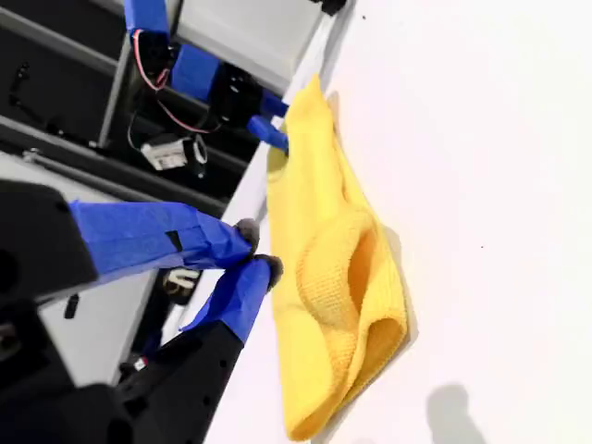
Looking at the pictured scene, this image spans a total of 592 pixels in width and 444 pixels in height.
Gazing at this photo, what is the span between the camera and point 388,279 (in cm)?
19.6

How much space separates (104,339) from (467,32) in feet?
3.64

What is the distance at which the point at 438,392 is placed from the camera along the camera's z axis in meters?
0.15

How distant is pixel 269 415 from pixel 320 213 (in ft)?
0.48

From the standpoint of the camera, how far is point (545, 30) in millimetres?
175

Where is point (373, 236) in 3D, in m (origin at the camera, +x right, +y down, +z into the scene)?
(0.038, 0.008, 0.217)

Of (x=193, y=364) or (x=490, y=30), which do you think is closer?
(x=193, y=364)

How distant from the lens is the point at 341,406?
0.21 m

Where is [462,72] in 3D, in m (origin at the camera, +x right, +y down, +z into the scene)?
(0.086, -0.079, 0.224)

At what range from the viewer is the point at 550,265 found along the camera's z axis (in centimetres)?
13.3

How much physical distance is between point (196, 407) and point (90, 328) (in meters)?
1.12

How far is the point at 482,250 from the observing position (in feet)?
0.53

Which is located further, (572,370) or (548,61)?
(548,61)

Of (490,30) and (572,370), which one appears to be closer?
(572,370)

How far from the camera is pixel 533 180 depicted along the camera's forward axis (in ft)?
0.49

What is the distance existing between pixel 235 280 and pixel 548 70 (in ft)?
0.48

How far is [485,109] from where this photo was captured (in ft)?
0.63
